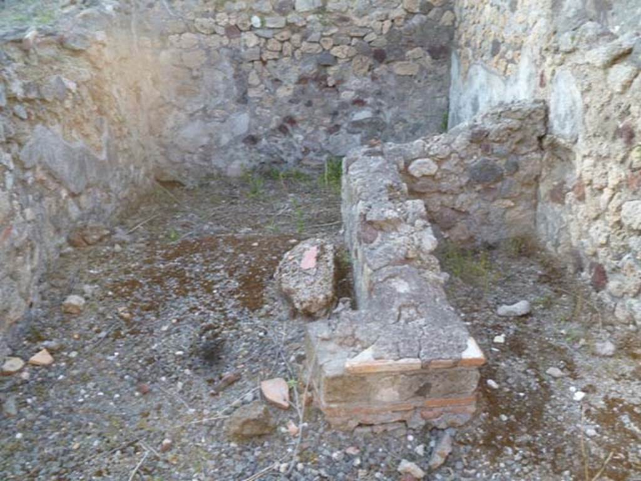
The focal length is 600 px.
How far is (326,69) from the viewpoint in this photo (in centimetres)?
454

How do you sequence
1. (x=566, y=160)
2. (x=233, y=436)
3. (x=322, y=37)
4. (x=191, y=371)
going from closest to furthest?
(x=233, y=436) → (x=191, y=371) → (x=566, y=160) → (x=322, y=37)

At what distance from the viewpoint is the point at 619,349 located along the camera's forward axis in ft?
7.96

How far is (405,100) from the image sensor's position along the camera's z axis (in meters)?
4.66

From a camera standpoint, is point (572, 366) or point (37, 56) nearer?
point (572, 366)

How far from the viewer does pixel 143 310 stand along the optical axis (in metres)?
2.93

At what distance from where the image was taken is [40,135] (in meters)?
3.11

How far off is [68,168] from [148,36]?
1516mm

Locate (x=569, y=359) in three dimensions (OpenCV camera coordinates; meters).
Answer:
(1.01, 0.48, 2.42)

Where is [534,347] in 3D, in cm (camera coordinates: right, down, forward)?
(90, 45, 251)

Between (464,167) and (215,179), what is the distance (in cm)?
219

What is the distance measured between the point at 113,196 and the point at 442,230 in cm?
206

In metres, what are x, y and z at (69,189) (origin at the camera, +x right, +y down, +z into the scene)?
(-1.40, -0.28, 3.32)

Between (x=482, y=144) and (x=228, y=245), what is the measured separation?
1.57 meters

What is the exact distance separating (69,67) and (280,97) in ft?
5.29

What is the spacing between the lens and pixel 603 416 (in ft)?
6.95

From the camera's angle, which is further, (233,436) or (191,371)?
(191,371)

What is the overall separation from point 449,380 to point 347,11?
321 cm

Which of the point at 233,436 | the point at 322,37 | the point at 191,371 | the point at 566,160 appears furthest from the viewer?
the point at 322,37

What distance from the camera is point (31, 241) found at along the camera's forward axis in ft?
9.53

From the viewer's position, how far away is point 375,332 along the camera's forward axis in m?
2.07

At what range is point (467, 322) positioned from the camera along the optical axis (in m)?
2.67

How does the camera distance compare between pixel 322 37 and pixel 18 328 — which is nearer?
pixel 18 328
